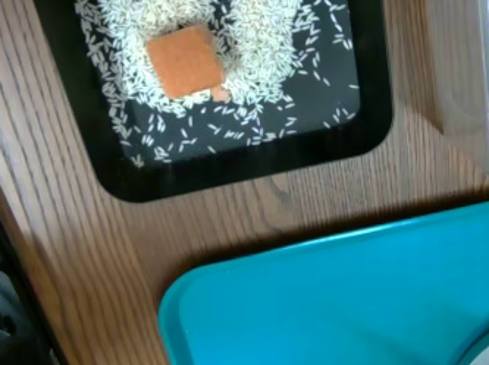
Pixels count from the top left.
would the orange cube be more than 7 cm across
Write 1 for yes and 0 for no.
0
